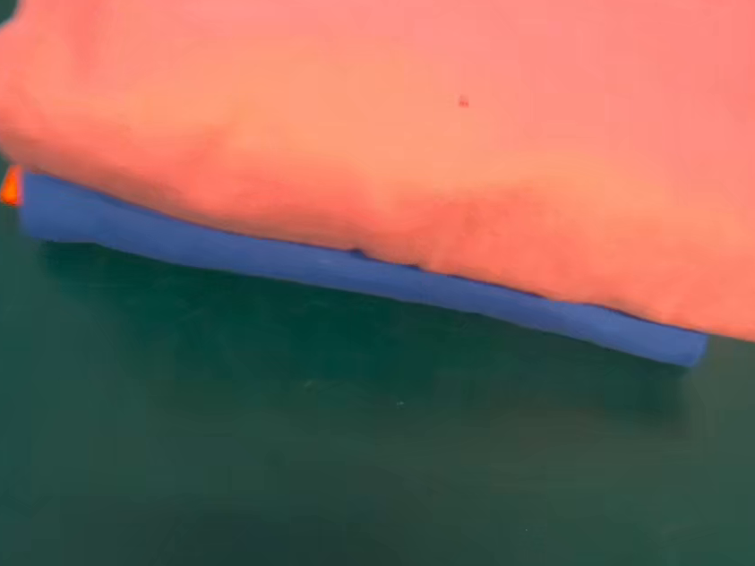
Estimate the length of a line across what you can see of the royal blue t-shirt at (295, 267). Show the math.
Real span ≈ 23.5 cm
Opposite edges: (16, 201), (697, 362)
Span in the image = √((697 − 16)² + (362 − 201)²) = 700 px
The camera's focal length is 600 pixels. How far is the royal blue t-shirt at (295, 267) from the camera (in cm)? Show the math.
Depth = focal length × real span / span in the image = 600 × 23.5 / 700 = 20.1 cm
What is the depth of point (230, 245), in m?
0.196
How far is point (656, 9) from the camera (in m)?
0.192
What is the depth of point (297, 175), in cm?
16.3
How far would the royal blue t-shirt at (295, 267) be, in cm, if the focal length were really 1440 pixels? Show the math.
Depth = focal length × real span / span in the image = 1440 × 23.5 / 700 = 48.3 cm
